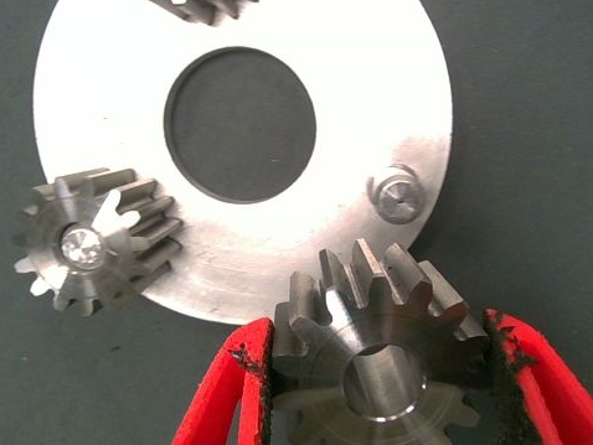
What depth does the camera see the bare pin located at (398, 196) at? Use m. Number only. 0.156
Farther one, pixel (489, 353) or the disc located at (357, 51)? disc located at (357, 51)
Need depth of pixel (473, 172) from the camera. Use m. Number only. 0.162
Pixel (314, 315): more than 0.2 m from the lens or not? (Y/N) N
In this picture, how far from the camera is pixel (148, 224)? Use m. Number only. 0.155
